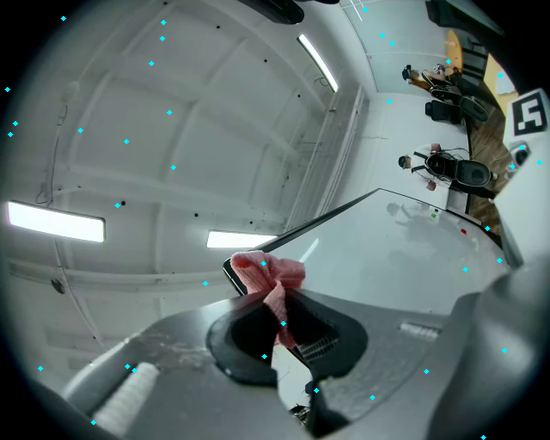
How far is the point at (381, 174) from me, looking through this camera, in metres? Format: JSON {"estimate_m": 2.12}
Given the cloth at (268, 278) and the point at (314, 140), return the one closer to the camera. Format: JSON {"estimate": "cloth at (268, 278)"}
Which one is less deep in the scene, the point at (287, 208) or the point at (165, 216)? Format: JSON {"estimate": "point at (165, 216)"}
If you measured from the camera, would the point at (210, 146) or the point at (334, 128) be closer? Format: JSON {"estimate": "point at (210, 146)"}
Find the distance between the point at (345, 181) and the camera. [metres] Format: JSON {"estimate_m": 2.68}
